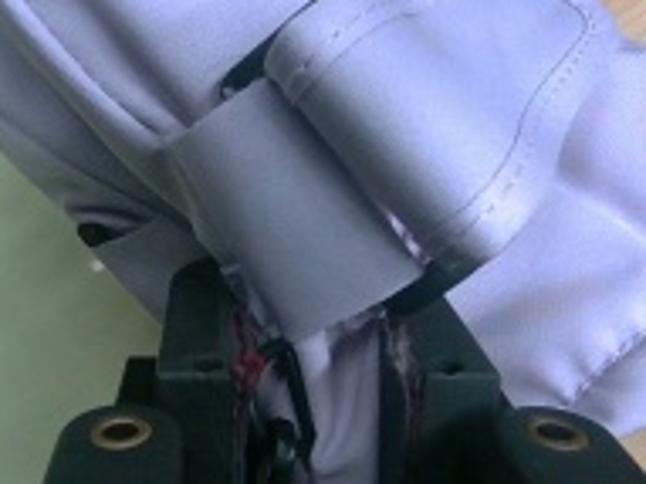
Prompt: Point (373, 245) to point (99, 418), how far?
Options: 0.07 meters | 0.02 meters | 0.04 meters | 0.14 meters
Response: 0.04 meters

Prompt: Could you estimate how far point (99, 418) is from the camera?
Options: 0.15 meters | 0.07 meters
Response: 0.07 meters

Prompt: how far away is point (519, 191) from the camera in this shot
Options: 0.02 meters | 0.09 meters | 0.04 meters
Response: 0.09 meters

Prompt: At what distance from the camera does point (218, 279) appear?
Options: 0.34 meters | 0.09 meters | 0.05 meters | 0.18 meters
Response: 0.09 meters

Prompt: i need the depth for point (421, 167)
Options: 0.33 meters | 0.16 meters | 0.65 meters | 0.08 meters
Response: 0.08 meters

